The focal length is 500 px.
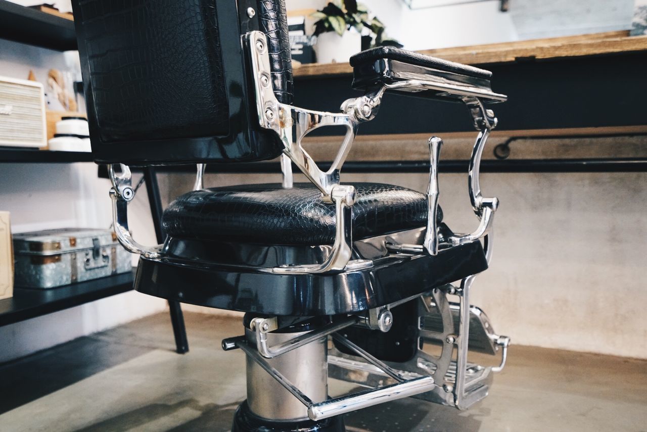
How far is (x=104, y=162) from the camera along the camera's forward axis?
913 millimetres

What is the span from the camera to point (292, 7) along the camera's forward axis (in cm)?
245

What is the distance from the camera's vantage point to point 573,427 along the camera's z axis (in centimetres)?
135

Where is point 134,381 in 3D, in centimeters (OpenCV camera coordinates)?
(-65, 57, 172)

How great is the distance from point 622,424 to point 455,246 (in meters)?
0.87

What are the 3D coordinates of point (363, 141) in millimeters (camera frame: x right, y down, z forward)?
(179, -335, 2242)

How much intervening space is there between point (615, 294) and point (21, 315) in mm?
2037

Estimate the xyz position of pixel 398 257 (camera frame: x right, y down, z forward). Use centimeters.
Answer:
(12, 7, 82)

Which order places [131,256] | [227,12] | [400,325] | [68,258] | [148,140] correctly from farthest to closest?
[131,256], [68,258], [400,325], [148,140], [227,12]

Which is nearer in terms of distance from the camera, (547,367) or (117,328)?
(547,367)

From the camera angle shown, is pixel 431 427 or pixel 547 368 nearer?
pixel 431 427

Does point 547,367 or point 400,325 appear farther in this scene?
point 547,367

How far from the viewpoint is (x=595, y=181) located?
1.90 meters

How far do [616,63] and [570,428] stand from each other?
38.3 inches

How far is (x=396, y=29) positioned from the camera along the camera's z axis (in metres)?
2.30

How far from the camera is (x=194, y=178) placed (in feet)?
8.56

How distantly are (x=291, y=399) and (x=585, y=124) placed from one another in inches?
40.6

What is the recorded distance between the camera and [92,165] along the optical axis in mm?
2248

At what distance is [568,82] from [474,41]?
0.89 meters

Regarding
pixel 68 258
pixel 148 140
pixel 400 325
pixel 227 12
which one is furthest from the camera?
pixel 68 258

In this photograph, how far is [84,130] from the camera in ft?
5.65

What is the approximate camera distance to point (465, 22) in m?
2.15

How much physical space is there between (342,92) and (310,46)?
539 mm
